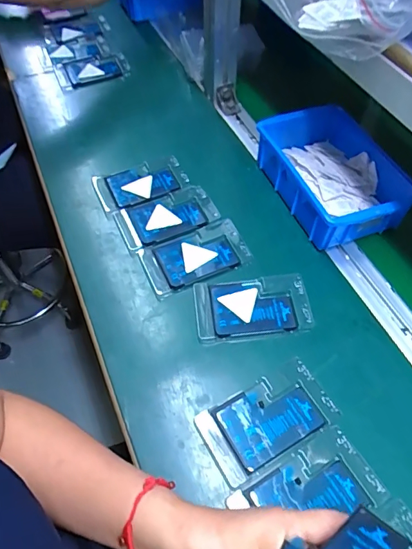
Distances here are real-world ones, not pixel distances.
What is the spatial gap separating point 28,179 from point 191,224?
15.70 inches

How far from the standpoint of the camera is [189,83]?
706 mm

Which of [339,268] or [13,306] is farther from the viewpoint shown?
[13,306]

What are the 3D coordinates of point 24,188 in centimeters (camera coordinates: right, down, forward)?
(-33.3, -15.8, 78.2)

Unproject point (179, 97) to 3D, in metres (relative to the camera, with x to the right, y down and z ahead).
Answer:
(-0.044, -0.301, 0.724)

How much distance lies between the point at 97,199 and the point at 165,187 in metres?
0.09

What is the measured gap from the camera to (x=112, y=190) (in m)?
0.59

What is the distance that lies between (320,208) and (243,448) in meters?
0.27

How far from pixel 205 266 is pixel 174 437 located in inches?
7.74

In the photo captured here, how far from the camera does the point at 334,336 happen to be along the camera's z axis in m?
0.46

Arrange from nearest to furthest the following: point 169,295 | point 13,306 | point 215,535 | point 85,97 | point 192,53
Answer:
point 215,535 → point 169,295 → point 192,53 → point 85,97 → point 13,306

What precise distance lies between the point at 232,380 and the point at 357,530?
0.604ft

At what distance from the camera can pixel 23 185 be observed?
78.3 centimetres

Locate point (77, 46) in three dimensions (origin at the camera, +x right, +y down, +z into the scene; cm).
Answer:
(-23.7, -42.0, 78.2)

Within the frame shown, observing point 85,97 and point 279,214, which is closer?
point 279,214

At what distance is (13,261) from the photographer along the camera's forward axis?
1.49 m

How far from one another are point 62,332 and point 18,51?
0.74 metres

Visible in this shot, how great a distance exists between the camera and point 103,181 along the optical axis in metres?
0.60

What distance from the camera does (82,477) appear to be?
0.34m

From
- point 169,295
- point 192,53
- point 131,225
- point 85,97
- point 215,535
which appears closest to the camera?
point 215,535

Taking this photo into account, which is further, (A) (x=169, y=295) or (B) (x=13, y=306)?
(B) (x=13, y=306)

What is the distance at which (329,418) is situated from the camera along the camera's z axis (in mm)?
417

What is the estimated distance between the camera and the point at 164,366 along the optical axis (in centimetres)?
45.8
